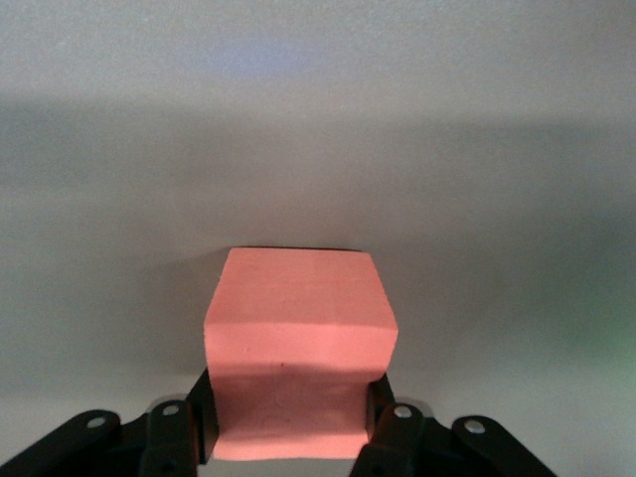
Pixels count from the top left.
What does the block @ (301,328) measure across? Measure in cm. 6.0
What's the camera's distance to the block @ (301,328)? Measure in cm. 12.0
